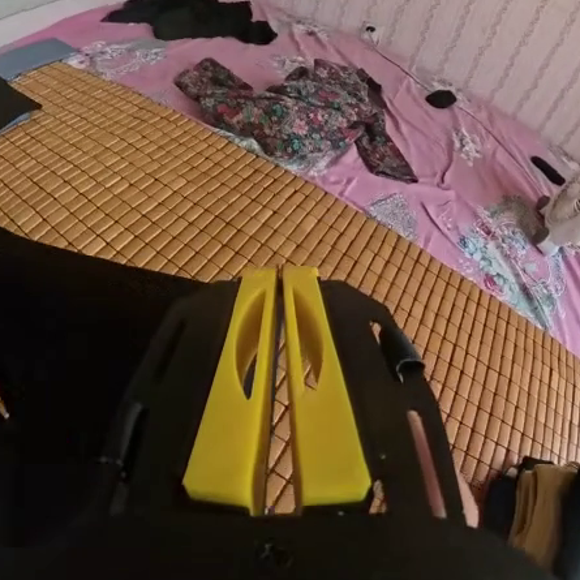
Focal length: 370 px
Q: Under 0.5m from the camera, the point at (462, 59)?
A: no
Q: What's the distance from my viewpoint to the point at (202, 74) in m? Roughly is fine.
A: approximately 0.78m
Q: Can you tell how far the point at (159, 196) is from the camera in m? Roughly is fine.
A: approximately 0.56m
